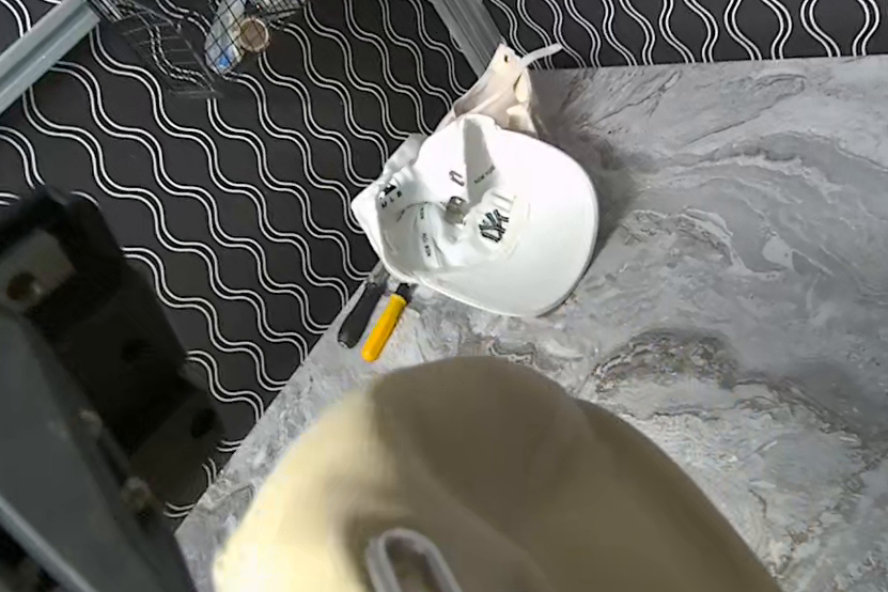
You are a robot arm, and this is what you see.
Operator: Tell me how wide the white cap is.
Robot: 172mm
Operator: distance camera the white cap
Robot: 765mm
